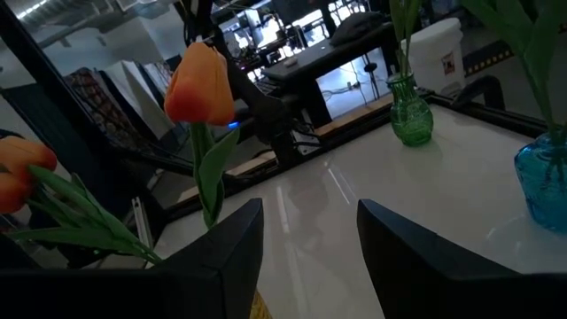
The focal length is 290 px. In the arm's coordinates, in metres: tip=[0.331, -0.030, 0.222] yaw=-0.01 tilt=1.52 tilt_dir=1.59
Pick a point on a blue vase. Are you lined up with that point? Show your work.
Blue vase: at (540, 159)
Going straight down, the gripper lands: below the picture
Error right in the picture: about 0.194 m
Error up in the picture: about 0.166 m
Picture right, in the arm's axes = (cos(yaw), sin(yaw)) = (cos(-0.01), sin(-0.01)) = (1.000, -0.010)
Picture up, in the arm's axes = (-sin(yaw), cos(yaw)) = (0.010, 1.000)
Move = error right * picture right + error up * picture up = 0.194 * (1.000, -0.010) + 0.166 * (0.010, 1.000) = (0.196, 0.164) m
New position = tip + move = (0.331, -0.030) + (0.196, 0.164) = (0.527, 0.134) m
Length of the move = sqrt(0.196^2 + 0.164^2) = 0.256 m
Lined up (within 0.02 m)? 0.256 >= 0.02, so no
